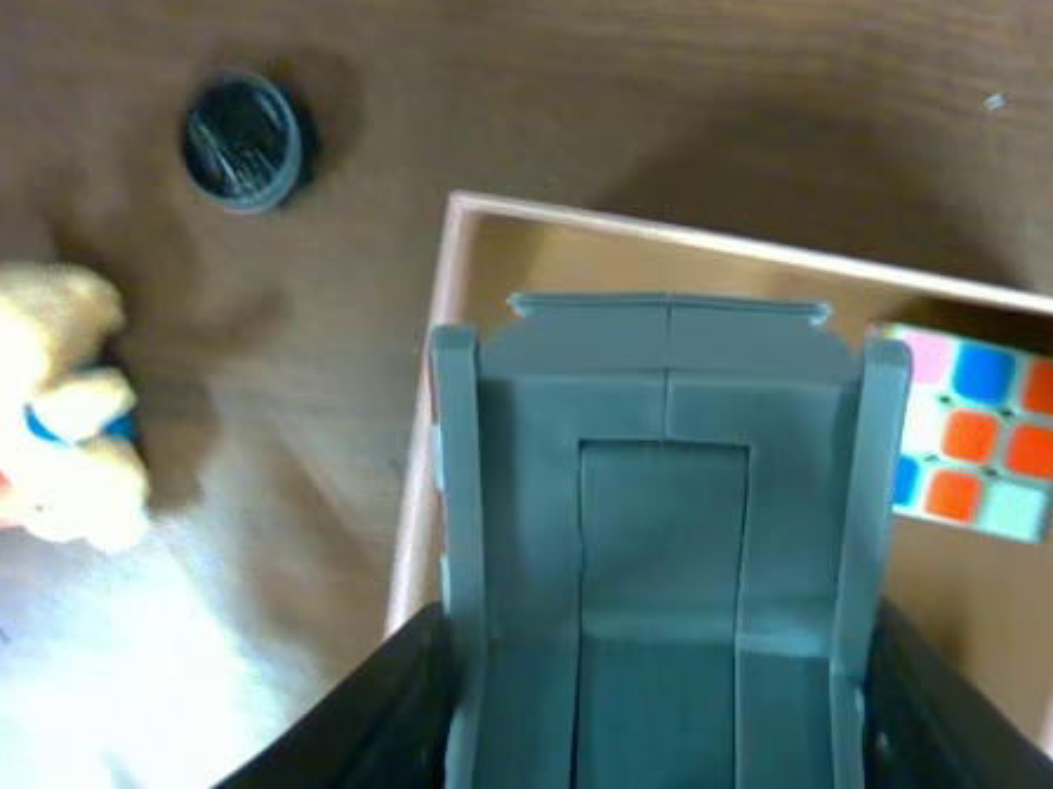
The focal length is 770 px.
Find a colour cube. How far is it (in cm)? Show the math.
Location: (992, 408)
Edge pixels: (942, 520), (985, 344)
Apparent size = sqrt((985 - 942)^2 + (520 - 344)^2) = 181 px
Actual size: about 5.6 cm
Distance from the camera = focal length * actual size / apparent size = 770 * 5.6 / 181 = 23.8 cm
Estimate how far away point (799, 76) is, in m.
0.286
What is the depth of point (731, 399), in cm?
8.1
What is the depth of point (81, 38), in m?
0.340
